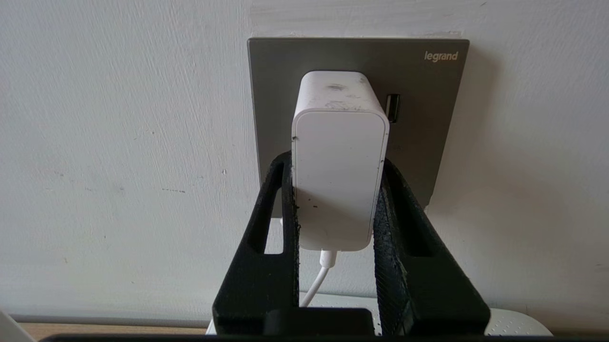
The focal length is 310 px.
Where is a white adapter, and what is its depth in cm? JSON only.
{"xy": [339, 162], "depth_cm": 10.2}
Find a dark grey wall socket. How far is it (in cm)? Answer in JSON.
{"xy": [428, 95], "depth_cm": 13.1}
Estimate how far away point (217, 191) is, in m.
0.172
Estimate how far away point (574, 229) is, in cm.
17.3
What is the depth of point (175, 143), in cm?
15.9
